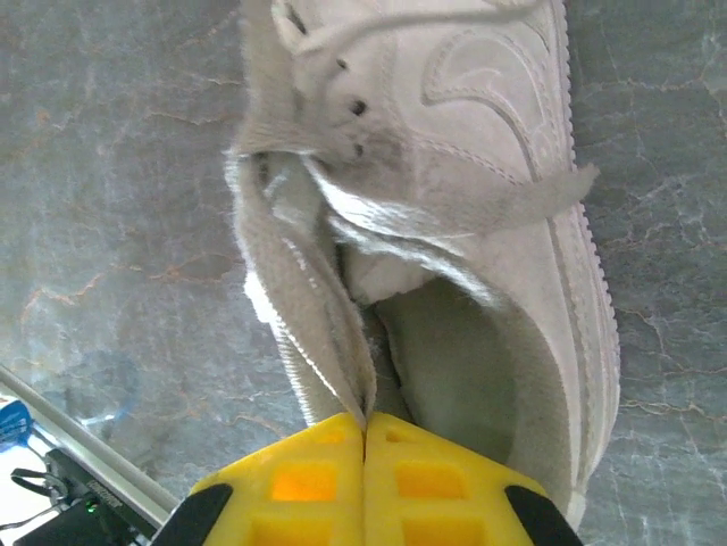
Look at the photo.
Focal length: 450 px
Roughly how far is point [642, 382] from point [233, 19] in the actual scene?
[1] 17.3cm
[2] 25.1cm
[2] 25.1cm
Is point [256, 140] or point [587, 107] the nearer one?
[1] point [587, 107]
[2] point [256, 140]
[2] point [256, 140]
Estimate the distance between the camera and point [25, 299].
[1] 42.3cm
[2] 22.2cm
[1] 42.3cm
Seen from the camera, which is farther off, point [233, 19] or point [128, 412]?
[1] point [233, 19]
[2] point [128, 412]
[2] point [128, 412]
For my depth test, please say which of point [13, 160] and point [642, 382] is the farther object.
[1] point [642, 382]
[2] point [13, 160]
[2] point [13, 160]
